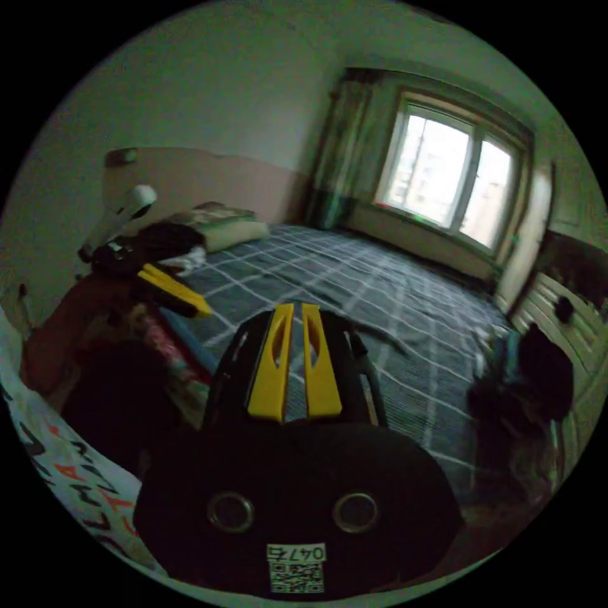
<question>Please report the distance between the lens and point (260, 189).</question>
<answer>approximately 1.42 m</answer>
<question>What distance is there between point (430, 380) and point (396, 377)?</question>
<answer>approximately 0.14 m</answer>
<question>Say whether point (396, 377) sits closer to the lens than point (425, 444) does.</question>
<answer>nope</answer>
